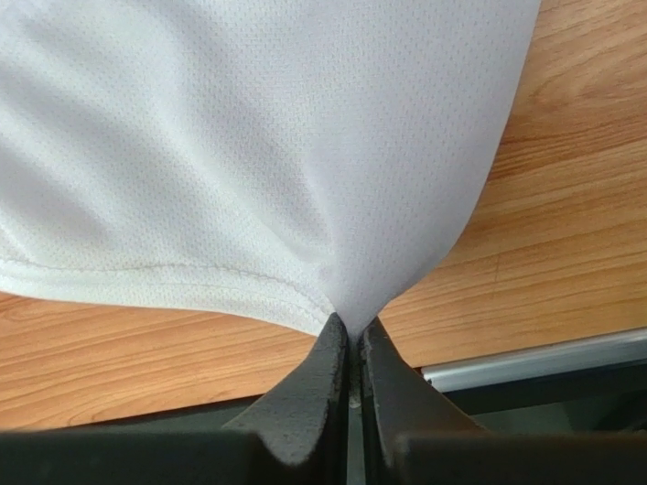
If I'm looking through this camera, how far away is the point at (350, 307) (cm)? Around 14.8 cm.
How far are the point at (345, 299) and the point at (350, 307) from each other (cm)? Around 0.4 cm.
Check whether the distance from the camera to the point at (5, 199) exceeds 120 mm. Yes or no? Yes.
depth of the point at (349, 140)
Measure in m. Around 0.146 m.
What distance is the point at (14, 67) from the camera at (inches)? Around 6.2 in.
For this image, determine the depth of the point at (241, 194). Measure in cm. Around 15.9 cm.
